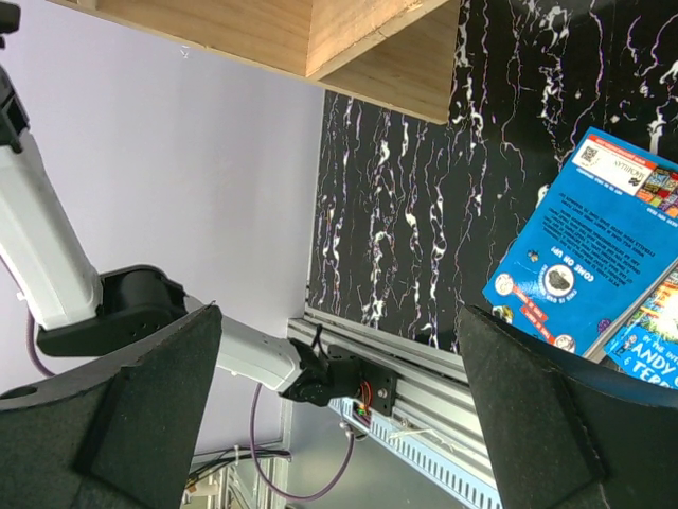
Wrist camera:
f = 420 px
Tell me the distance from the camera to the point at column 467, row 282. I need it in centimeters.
51.4cm
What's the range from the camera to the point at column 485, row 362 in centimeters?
12.1cm
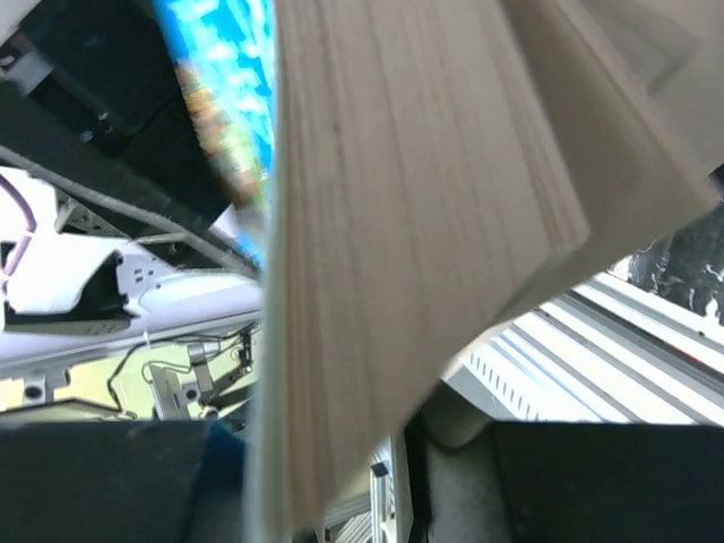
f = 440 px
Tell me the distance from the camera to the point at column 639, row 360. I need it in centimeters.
28.2cm
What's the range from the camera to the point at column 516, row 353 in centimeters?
39.7cm
